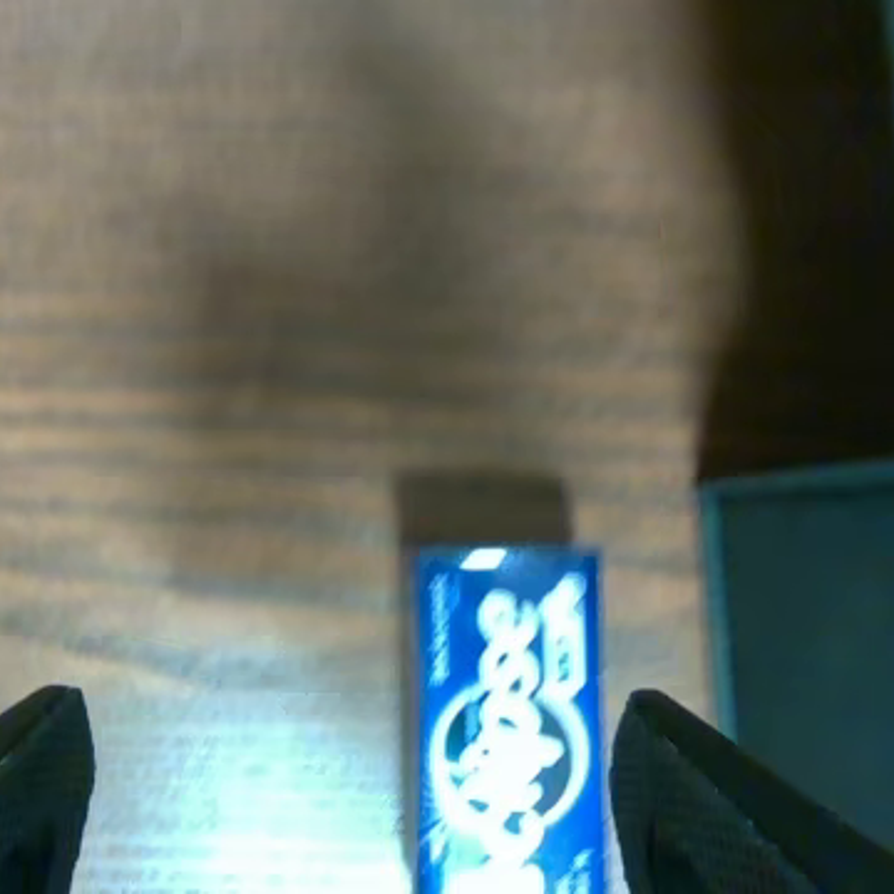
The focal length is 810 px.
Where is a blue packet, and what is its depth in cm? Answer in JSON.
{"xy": [507, 597], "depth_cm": 16.0}
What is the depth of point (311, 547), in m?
0.184
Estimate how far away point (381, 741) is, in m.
0.180
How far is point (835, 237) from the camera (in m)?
0.189
